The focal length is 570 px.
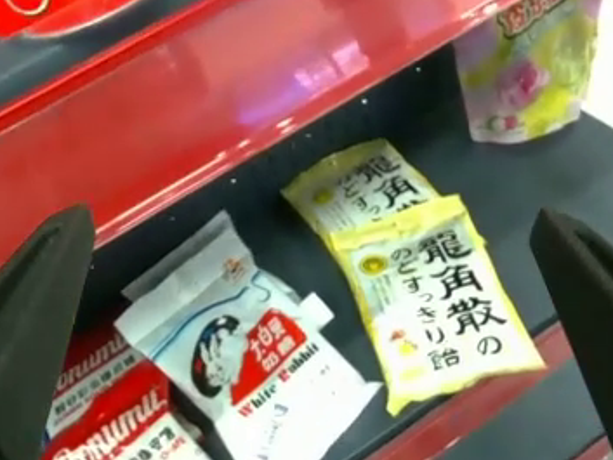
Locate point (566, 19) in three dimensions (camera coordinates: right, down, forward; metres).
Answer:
(0.256, -0.207, 0.584)

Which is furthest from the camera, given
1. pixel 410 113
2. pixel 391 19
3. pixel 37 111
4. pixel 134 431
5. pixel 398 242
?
pixel 410 113

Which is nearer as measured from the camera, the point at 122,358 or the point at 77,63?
the point at 77,63

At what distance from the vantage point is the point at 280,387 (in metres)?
0.48

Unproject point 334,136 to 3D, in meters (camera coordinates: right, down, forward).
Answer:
(0.031, -0.104, 0.644)

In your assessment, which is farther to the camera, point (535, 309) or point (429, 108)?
point (429, 108)

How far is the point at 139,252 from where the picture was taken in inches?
23.26

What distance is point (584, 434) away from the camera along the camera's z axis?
816mm

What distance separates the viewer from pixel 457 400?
490mm

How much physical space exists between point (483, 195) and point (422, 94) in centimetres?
14.9

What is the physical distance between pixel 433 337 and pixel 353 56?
0.37 m

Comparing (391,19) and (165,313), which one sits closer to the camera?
(391,19)

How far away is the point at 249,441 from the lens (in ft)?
1.51

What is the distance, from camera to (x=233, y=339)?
0.50 meters

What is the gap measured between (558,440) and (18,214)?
2.813ft

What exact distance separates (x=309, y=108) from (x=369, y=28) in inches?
1.06

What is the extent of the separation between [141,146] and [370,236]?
1.443 ft

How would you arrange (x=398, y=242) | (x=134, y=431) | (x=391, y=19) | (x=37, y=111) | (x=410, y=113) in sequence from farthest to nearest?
(x=410, y=113), (x=398, y=242), (x=134, y=431), (x=391, y=19), (x=37, y=111)

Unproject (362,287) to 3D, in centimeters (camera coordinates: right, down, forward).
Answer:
(5.1, 5.4, 53.5)

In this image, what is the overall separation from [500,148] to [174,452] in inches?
18.06

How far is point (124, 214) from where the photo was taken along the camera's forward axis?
147 mm

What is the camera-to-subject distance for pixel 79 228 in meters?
0.11

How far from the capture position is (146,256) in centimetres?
59.7
